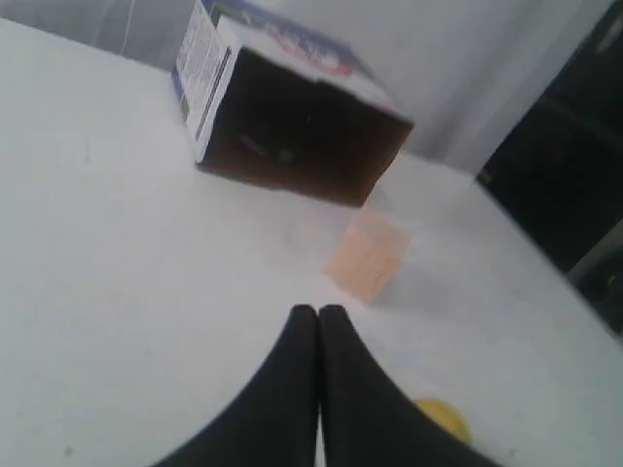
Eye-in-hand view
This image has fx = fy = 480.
In this image, the depth of the surface at [505, 169] is roughly 245.1 centimeters.
The actual distance between the surface at [73, 222] and the surface at [563, 226] is close to 234.0 centimeters.
The surface at [523, 113] is at a depth of 102.6 centimeters.
Judging by eye, the surface at [73, 222] is 36.5 centimeters from the camera.
Relative to the camera, the surface at [563, 226] sits at a depth of 226.5 centimeters.
